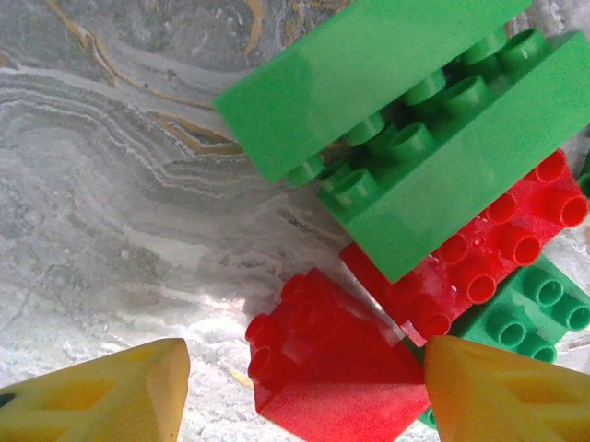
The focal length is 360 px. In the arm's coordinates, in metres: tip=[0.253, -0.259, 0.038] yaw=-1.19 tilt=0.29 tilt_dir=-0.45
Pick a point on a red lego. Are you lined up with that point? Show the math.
Red lego: at (335, 377)
Where the gripper would land: (304, 357)
Offset right in the picture: about 0.006 m
Offset up in the picture: about -0.001 m
Picture right, in the arm's axes = (cos(yaw), sin(yaw)) = (cos(-1.19), sin(-1.19)) = (0.372, -0.928)
Picture up, in the arm's axes = (-sin(yaw), cos(yaw)) = (0.928, 0.372)
Move = offset right * picture right + offset up * picture up = 0.006 * (0.372, -0.928) + (-0.001) * (0.928, 0.372) = (0.001, -0.006) m
Goal = tip + move = (0.253, -0.259) + (0.001, -0.006) = (0.254, -0.265) m
Distance to move = sqrt(0.001^2 + (-0.006)^2) = 0.006 m
Lined up (within 0.02 m)? 0.006 < 0.02, so yes
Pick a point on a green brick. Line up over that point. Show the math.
Green brick: at (323, 89)
Where the gripper would land: (304, 357)
Offset right in the picture: about 0.001 m
Offset up in the picture: about 0.064 m
Picture right, in the arm's axes = (cos(yaw), sin(yaw)) = (cos(-1.19), sin(-1.19)) = (0.372, -0.928)
Picture up, in the arm's axes = (-sin(yaw), cos(yaw)) = (0.928, 0.372)
Move = offset right * picture right + offset up * picture up = 0.001 * (0.372, -0.928) + 0.064 * (0.928, 0.372) = (0.060, 0.023) m
Goal = tip + move = (0.253, -0.259) + (0.060, 0.023) = (0.313, -0.236) m
Distance to move = sqrt(0.060^2 + 0.023^2) = 0.064 m
Lined up to begin with (within 0.02 m)? 0.064 >= 0.02, so no
